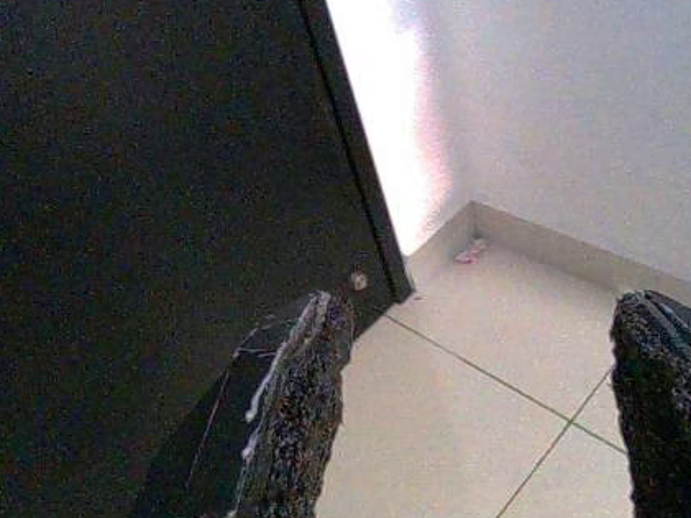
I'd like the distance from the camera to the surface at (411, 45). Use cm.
103 centimetres
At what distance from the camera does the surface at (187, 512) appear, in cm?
7 centimetres
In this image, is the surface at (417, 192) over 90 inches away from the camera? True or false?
False
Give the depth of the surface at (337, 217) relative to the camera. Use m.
1.06 metres
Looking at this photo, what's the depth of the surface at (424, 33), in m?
1.04 metres
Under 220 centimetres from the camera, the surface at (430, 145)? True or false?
True
